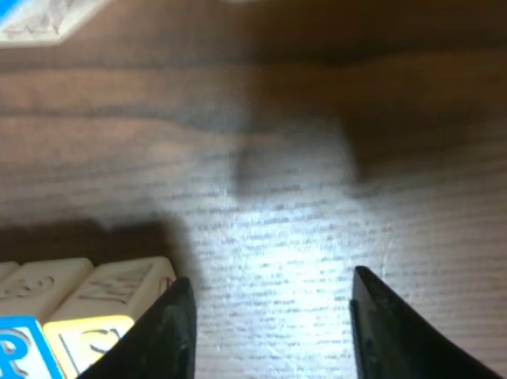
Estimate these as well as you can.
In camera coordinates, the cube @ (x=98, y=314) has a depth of 10.6 centimeters.
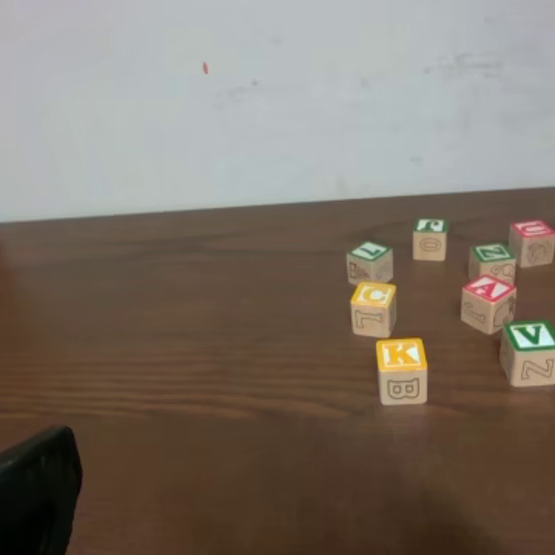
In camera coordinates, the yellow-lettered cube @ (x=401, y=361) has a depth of 31.5 centimeters.
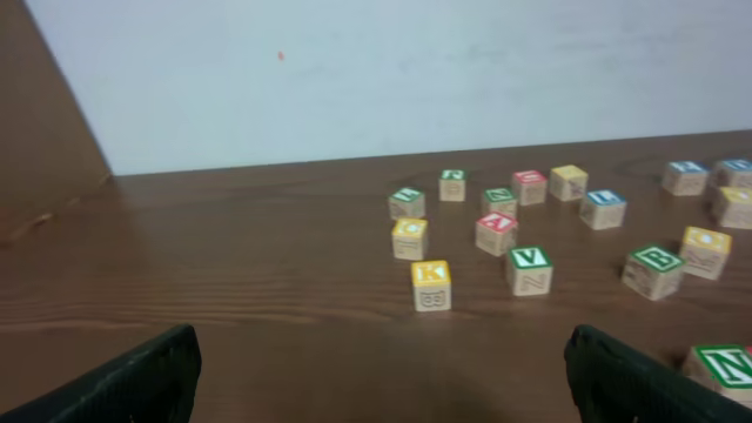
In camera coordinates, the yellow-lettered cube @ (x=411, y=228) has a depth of 38.0 centimeters.
